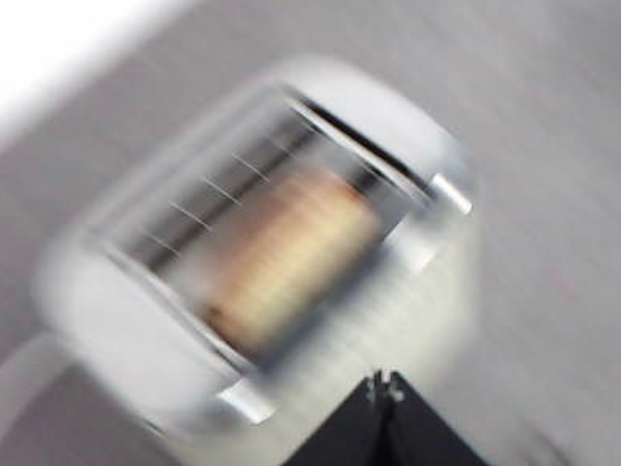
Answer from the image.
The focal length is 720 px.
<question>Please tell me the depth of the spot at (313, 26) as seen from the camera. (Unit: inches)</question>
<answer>It's 31.5 inches away.</answer>
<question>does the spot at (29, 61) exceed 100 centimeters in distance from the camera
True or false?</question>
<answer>False</answer>
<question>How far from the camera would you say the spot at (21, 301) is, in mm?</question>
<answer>658 millimeters.</answer>
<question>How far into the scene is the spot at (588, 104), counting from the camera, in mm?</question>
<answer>Maybe 685 millimeters.</answer>
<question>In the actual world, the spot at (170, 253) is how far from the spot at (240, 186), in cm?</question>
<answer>Roughly 6.7 centimeters in a straight line.</answer>
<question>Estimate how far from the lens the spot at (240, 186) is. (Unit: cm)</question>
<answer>About 47.3 centimeters from the camera.</answer>
